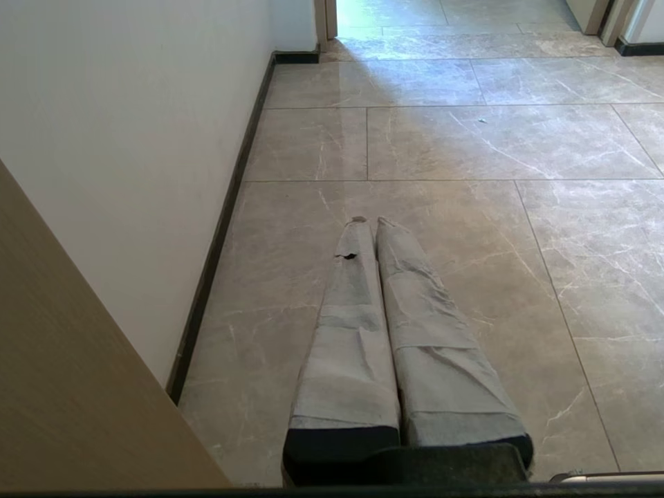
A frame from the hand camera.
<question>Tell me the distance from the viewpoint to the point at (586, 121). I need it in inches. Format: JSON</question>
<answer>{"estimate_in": 56.4}</answer>
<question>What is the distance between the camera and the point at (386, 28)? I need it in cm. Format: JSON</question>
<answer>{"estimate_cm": 202.7}</answer>
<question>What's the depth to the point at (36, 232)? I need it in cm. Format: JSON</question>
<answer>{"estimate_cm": 26.6}</answer>
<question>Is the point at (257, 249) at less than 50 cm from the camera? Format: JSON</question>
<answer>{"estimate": false}</answer>
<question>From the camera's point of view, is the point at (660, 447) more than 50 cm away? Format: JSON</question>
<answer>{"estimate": true}</answer>
